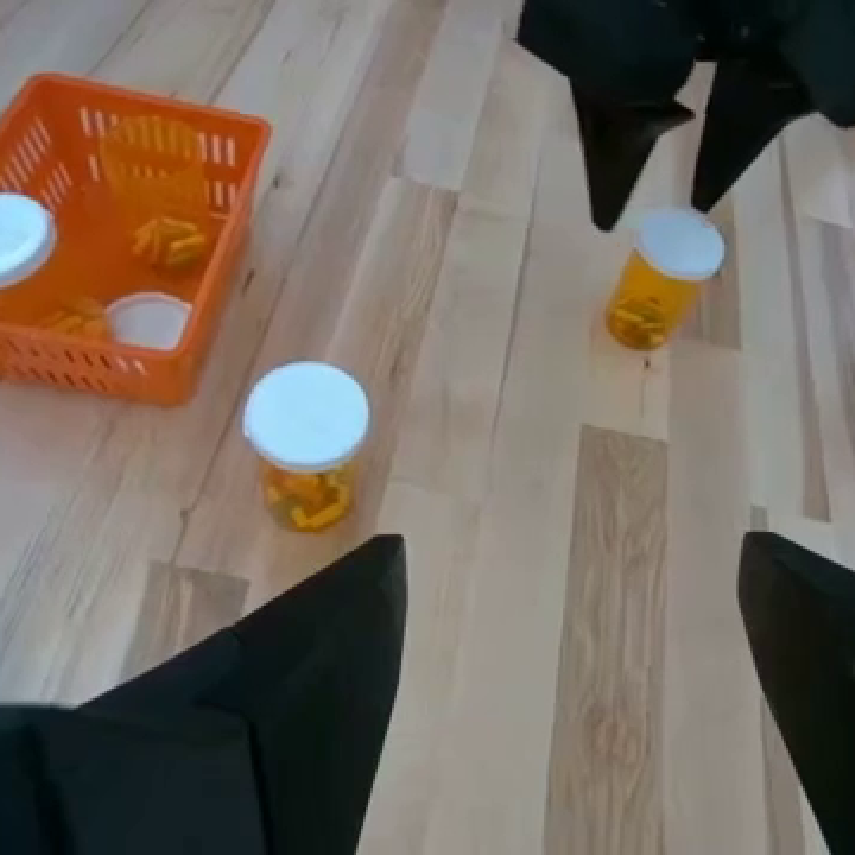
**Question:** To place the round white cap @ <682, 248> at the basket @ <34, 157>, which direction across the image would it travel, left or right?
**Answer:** left

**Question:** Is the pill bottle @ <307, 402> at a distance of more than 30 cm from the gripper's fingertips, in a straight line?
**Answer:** No

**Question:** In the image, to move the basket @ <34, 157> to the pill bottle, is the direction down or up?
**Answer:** down

